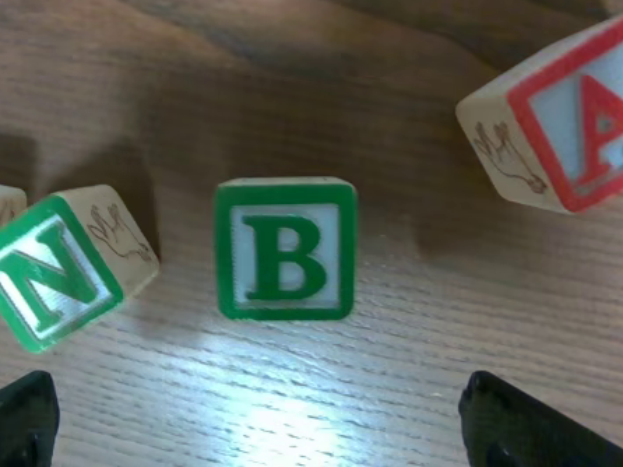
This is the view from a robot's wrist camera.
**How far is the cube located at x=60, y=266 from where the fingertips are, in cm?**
roughly 5.2 cm

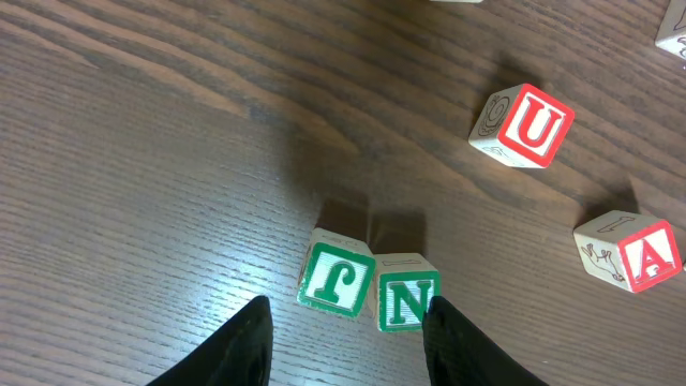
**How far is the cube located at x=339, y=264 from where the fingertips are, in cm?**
roughly 6.2 cm

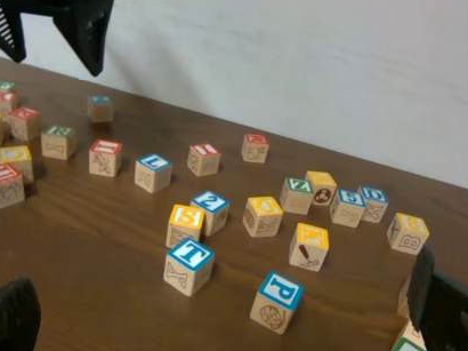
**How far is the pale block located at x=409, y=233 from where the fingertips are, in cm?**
roughly 37.1 cm

